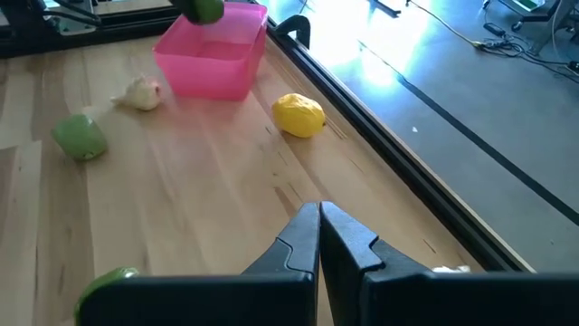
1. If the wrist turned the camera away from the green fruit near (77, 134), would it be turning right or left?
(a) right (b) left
a
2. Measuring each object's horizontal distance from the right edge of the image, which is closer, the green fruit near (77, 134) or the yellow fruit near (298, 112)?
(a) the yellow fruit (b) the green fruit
a
